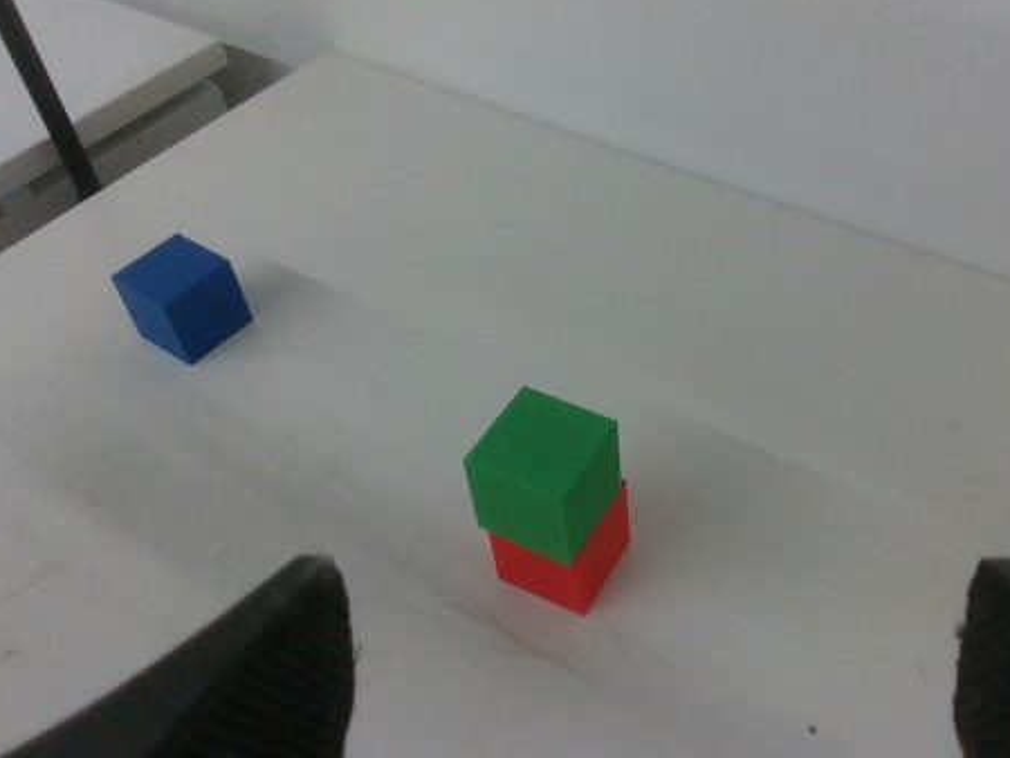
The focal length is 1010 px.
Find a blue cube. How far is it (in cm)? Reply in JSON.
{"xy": [180, 297], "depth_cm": 59.0}
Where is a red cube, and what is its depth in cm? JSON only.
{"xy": [577, 581], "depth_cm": 48.2}
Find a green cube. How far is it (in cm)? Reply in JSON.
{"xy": [544, 463], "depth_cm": 44.3}
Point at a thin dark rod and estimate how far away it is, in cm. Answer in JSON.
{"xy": [32, 68], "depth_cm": 73.4}
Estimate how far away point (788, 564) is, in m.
0.52
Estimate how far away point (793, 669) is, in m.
0.48
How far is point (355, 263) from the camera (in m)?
0.69
